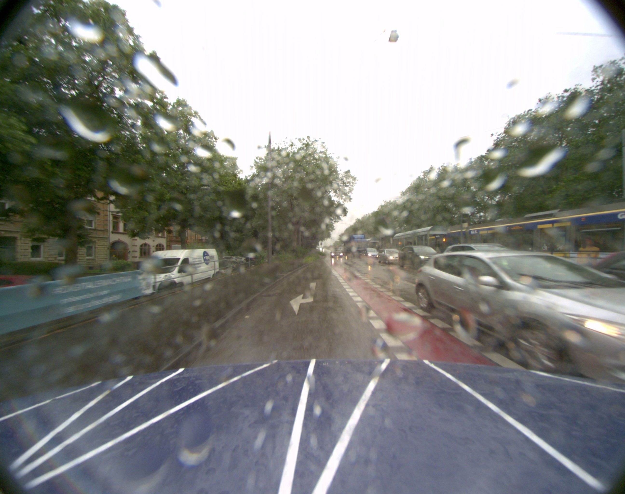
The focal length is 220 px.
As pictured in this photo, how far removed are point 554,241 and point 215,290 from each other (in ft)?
54.1

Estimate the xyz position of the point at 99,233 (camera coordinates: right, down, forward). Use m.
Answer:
(-26.81, -1.97, 27.46)

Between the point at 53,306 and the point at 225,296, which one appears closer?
the point at 53,306

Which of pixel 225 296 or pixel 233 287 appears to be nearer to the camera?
pixel 225 296

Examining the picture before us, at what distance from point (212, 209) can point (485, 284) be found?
2476cm

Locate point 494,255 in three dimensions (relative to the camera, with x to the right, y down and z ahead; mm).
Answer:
(7996, 249, 9715)

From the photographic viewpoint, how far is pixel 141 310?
5.70 meters

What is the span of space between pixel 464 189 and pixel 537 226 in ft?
135

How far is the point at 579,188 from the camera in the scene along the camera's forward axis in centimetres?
2256

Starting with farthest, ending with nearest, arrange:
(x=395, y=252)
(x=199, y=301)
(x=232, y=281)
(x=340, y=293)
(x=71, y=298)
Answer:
(x=395, y=252) → (x=232, y=281) → (x=340, y=293) → (x=199, y=301) → (x=71, y=298)

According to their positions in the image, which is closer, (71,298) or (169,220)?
(71,298)

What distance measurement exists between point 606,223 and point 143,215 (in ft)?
72.4

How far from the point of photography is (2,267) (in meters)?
13.9

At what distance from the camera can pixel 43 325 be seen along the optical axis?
12.4 feet

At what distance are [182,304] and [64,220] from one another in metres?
14.6

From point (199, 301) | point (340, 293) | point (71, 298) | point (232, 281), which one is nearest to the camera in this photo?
point (71, 298)

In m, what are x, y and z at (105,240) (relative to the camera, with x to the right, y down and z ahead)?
(-26.80, -1.18, 28.17)

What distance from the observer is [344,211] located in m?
40.6

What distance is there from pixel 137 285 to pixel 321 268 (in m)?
13.8

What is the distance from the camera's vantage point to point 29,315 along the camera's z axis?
3616 millimetres

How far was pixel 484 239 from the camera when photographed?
15991mm

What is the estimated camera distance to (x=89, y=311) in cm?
457

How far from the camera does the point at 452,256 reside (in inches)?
424
